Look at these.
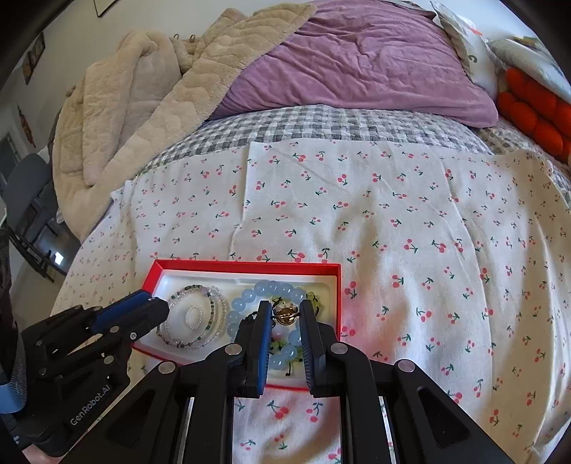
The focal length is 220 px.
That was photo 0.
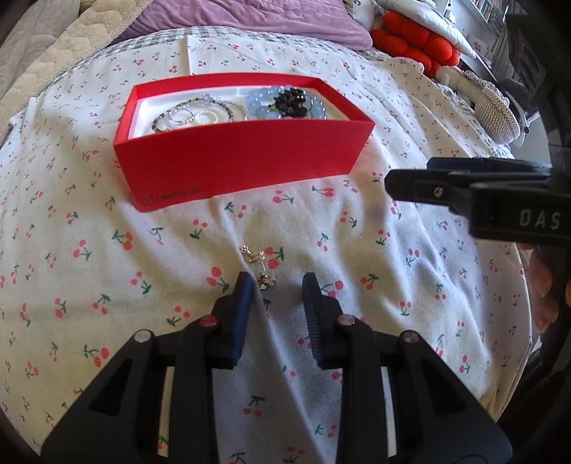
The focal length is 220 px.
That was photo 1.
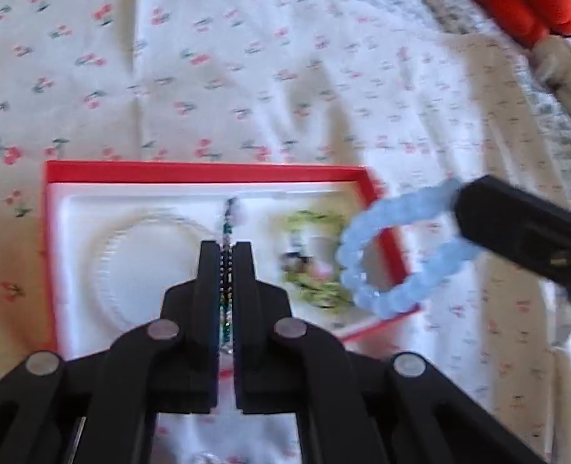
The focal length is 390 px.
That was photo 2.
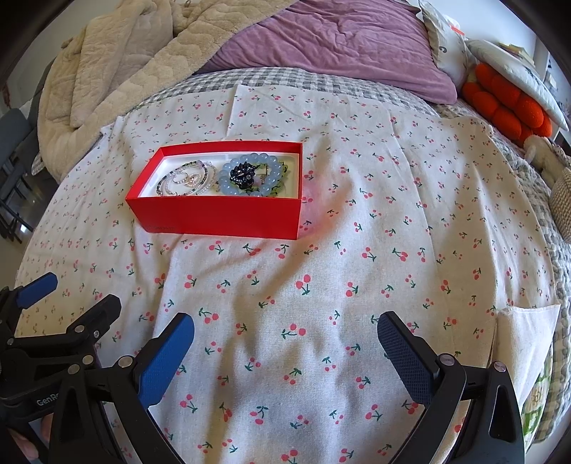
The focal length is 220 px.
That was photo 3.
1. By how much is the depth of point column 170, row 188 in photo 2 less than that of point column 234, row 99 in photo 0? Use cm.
27.2 centimetres
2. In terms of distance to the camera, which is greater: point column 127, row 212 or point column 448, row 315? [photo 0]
point column 127, row 212
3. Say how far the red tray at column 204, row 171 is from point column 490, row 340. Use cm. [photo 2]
29.6 centimetres
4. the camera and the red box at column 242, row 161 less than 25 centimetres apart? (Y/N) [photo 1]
Y
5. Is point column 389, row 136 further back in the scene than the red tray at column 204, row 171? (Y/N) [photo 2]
Y
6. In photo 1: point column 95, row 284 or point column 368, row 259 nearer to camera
point column 95, row 284
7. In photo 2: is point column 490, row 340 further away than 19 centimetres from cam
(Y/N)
Y
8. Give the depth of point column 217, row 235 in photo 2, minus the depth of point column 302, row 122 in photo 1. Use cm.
5.6 centimetres
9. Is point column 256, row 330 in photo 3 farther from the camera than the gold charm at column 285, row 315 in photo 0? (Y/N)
Y
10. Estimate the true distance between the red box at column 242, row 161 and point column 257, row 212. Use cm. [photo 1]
3.5 centimetres
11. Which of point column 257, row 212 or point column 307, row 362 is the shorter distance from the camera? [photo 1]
point column 307, row 362
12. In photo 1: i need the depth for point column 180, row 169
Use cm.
11.6 centimetres
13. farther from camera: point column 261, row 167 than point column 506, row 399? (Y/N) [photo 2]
N
